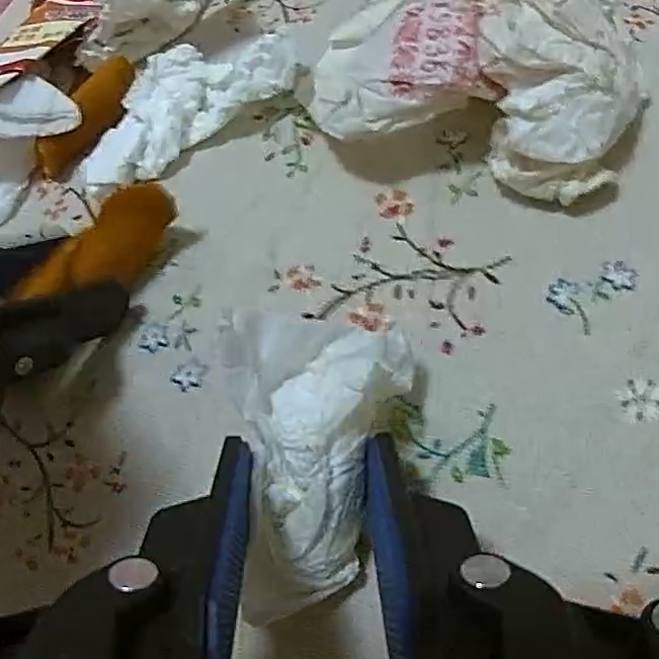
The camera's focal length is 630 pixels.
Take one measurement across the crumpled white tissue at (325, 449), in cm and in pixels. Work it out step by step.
Real span ~ 5.8 cm
Edges: (312, 320), (341, 591)
Span in the image = sqrt((341 - 312)**2 + (591 - 320)**2) = 273 px
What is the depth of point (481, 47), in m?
0.144
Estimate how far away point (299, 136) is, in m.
0.191
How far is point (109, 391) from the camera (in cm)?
16.4
